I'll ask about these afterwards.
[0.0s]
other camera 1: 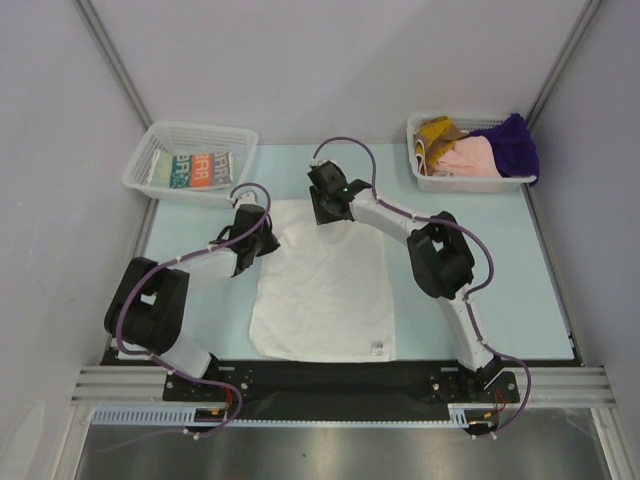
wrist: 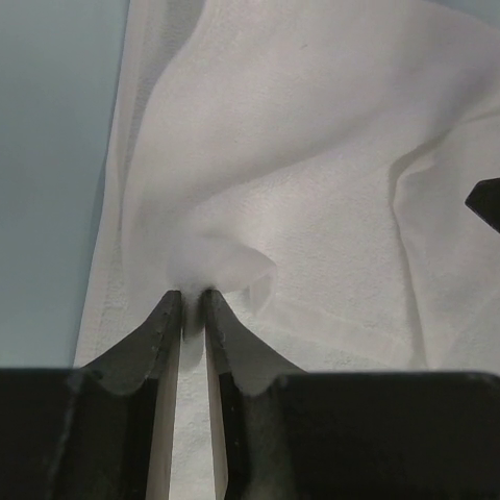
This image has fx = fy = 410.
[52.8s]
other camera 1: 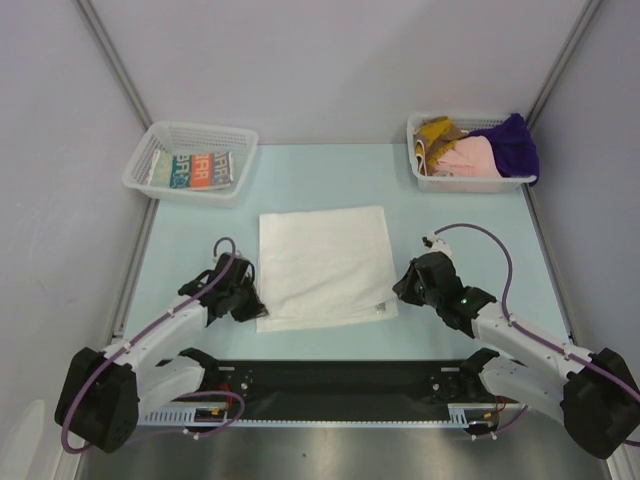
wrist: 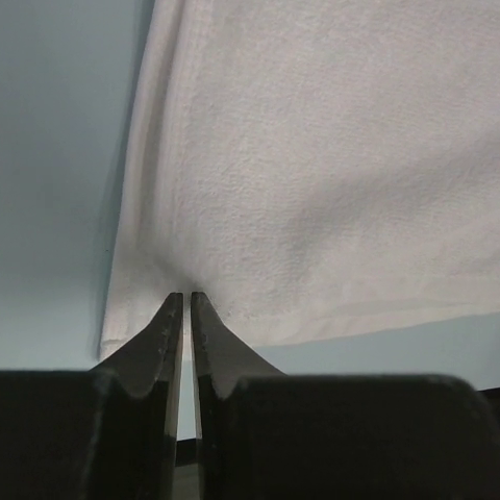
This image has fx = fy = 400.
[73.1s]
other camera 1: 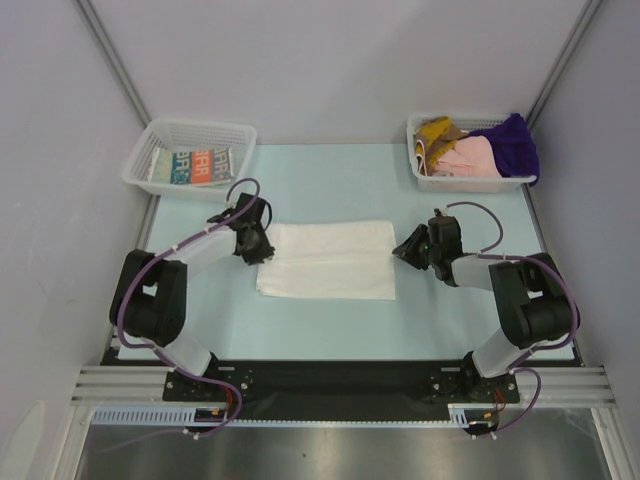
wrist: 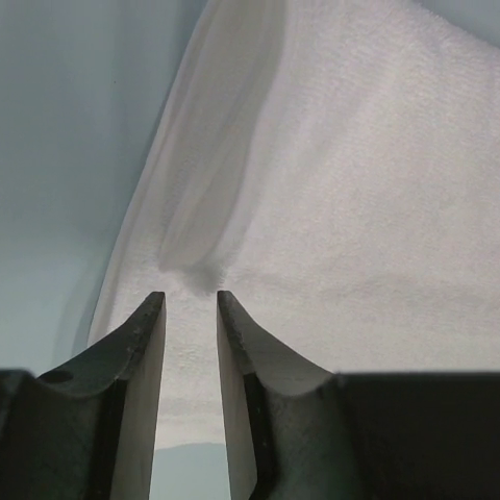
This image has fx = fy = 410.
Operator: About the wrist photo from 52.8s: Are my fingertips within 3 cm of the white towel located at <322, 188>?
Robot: no
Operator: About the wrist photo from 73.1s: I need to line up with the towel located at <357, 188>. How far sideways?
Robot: right 6.8 cm
